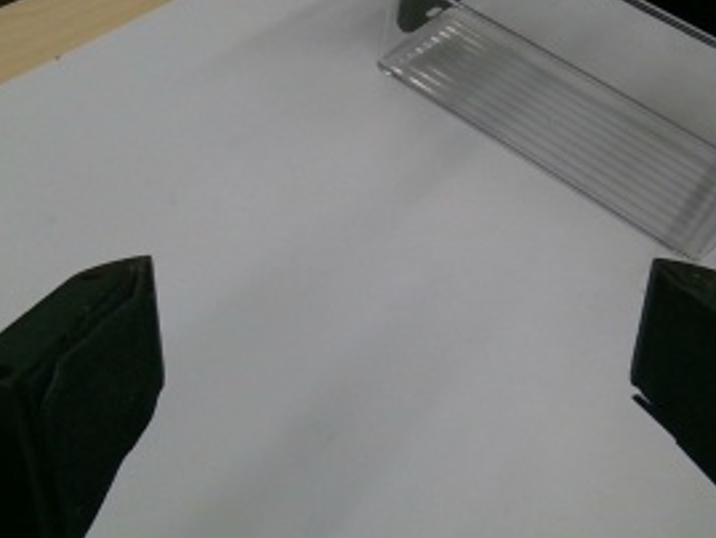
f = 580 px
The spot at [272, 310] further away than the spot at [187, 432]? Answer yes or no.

Yes.

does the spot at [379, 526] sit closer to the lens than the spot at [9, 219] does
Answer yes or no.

Yes.

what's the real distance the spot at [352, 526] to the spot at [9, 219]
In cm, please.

23.7

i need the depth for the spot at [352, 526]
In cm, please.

24.3

